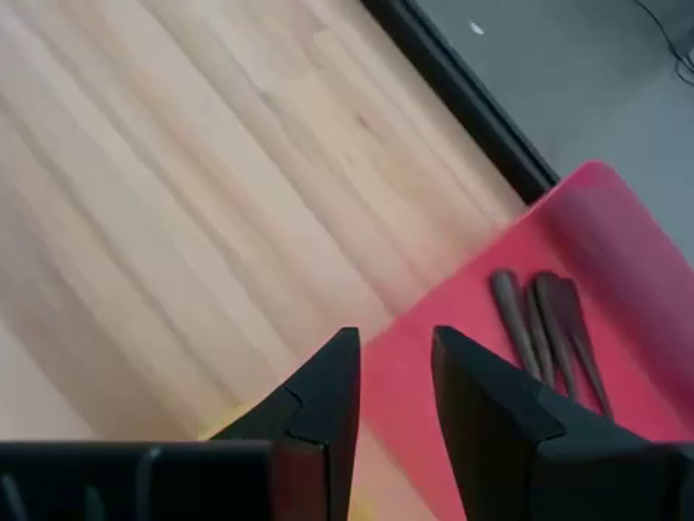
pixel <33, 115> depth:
23 cm
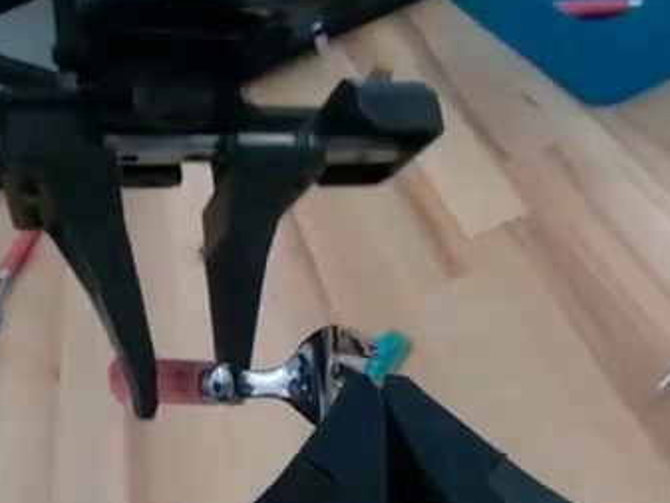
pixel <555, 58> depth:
45 cm
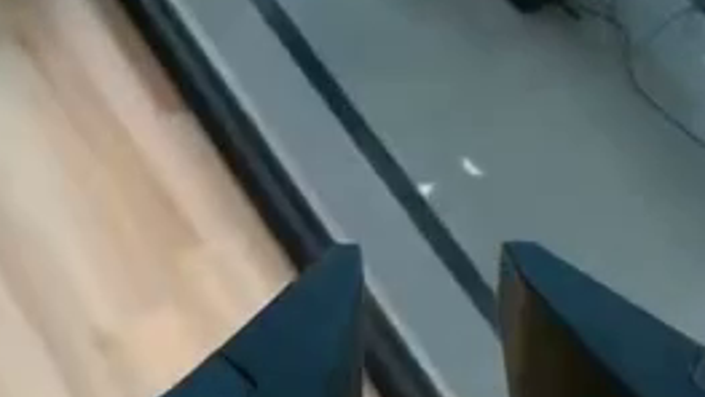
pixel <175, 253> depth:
42 cm
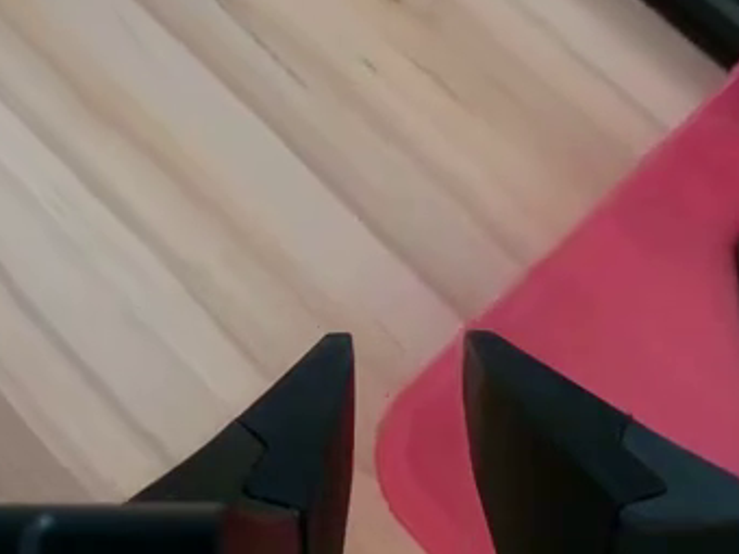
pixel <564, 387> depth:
9 cm
